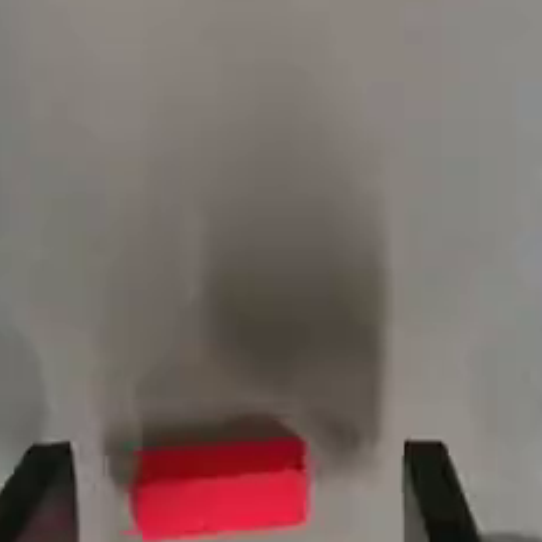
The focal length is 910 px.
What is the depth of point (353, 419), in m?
0.164
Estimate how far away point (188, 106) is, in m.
0.155
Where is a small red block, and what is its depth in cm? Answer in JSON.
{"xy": [223, 487], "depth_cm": 16.0}
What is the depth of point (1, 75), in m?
0.154
